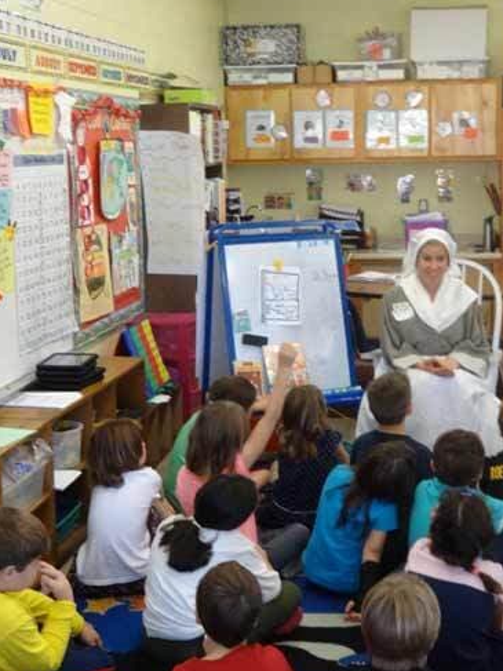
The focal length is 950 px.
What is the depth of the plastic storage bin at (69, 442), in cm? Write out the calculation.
Endpoints: (68, 420), (66, 469)
Physical span ≈ 20.4 cm
Span in the image = √((68 - 66)² + (469 - 420)²) = 49 px
Distance from the camera = focal length × physical span / span in the image = 950 × 20.4 / 49 = 395.5 cm
